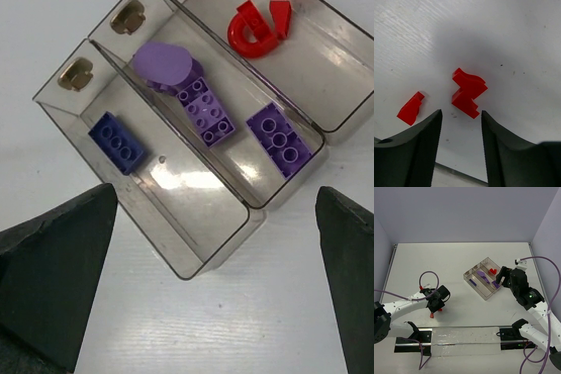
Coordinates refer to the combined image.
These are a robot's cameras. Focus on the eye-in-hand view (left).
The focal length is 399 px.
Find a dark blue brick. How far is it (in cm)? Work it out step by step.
Pixel: (116, 142)
Edges: (106, 154), (130, 131)
Apparent size = sqrt((130 - 106)^2 + (154 - 131)^2) = 33 px
Real size: about 3.4 cm
Depth = focal length * real size / apparent size = 399 * 3.4 / 33 = 41.1 cm
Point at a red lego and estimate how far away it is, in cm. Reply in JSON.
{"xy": [256, 28], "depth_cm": 36.7}
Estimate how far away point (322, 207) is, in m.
0.140
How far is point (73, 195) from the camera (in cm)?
41.6
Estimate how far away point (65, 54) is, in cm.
45.3
